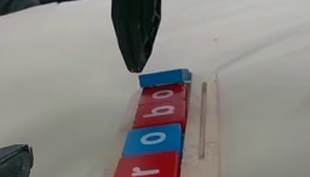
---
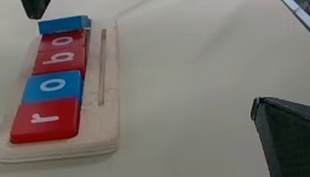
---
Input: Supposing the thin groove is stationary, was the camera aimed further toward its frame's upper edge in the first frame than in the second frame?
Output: yes
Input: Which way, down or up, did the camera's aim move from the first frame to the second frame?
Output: down
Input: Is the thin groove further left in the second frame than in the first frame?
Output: yes
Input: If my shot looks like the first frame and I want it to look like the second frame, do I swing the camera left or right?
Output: right
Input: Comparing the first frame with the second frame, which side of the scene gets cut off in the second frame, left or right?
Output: left
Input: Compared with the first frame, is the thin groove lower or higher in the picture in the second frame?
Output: higher
